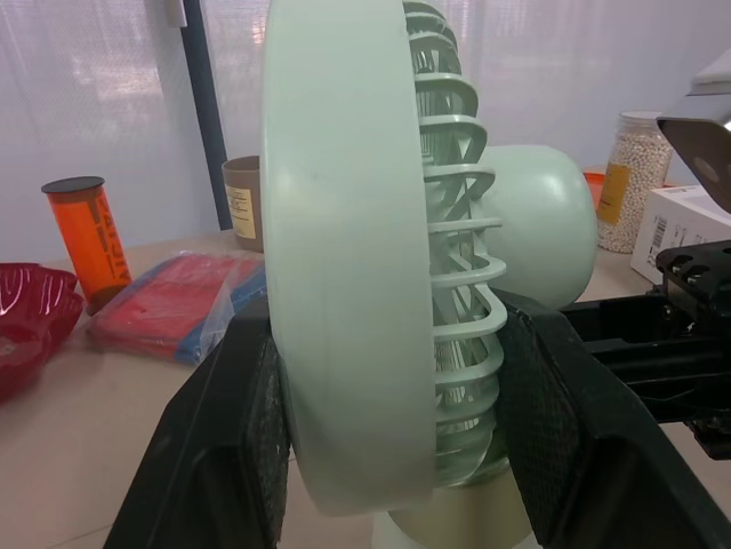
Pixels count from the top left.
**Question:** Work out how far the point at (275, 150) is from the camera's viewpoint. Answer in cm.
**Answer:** 6.8 cm

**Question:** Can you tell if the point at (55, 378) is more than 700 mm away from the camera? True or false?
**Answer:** false

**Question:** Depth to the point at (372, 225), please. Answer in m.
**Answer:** 0.065 m

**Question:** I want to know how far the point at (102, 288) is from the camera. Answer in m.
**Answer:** 0.477 m

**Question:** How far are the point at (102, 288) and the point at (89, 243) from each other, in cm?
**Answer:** 5.3 cm

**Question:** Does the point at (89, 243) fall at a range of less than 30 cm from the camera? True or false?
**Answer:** false

